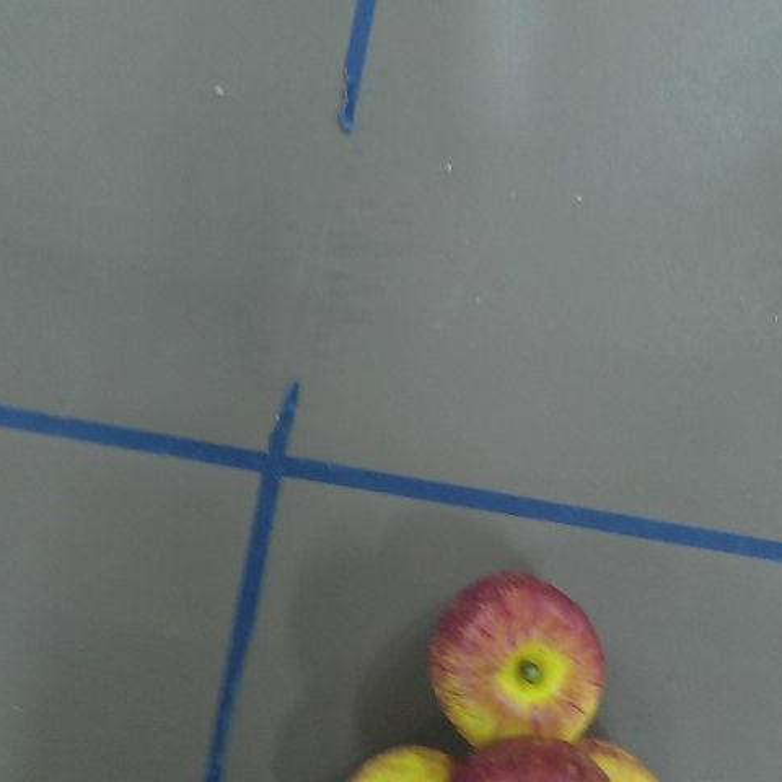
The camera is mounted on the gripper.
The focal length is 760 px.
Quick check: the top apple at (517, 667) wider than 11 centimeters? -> no
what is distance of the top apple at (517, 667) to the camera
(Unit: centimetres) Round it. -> 30 centimeters
